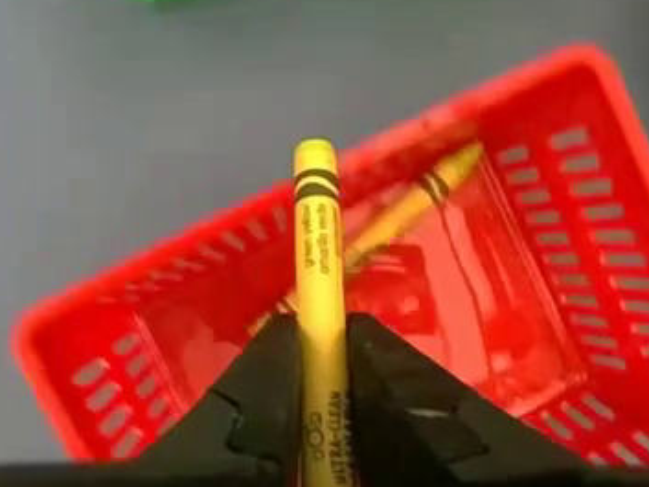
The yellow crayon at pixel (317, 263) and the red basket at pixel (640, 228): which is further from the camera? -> red basket
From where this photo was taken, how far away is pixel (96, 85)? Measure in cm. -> 18.3
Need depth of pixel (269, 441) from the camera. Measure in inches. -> 2.4
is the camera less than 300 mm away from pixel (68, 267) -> Yes
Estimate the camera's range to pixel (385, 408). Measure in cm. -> 7.7
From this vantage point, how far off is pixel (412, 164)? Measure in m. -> 0.170
